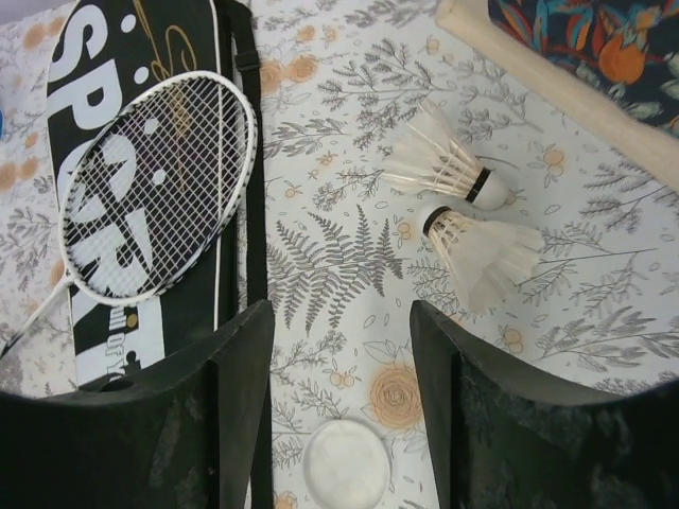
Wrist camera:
Of the two ends of the x-interval covering the white-framed racket and the white shuttlecock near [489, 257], which, left or right, is set by the white shuttlecock? Right.
After mirroring the image left-to-right, on which side of the gripper, right or left, would the white shuttlecock sit? Left.
To get the white-framed racket out of the picture by the shortest sideways route, do I slide it left or right? Left.
